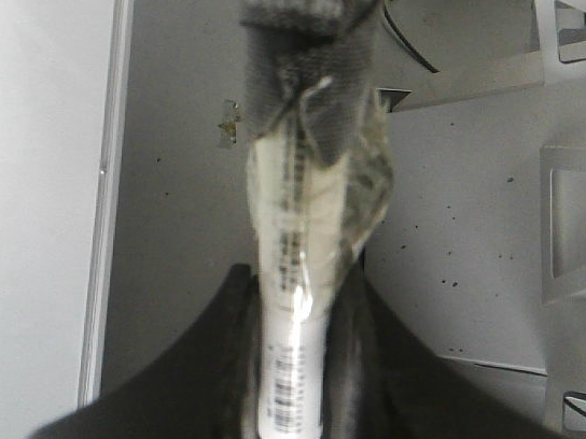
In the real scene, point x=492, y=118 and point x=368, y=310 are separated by fifty-eight centimetres, point to point.
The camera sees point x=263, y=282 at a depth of ten centimetres.
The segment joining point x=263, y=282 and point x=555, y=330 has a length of fifty centimetres.
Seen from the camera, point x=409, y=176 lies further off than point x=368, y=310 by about sixty-seven centimetres.
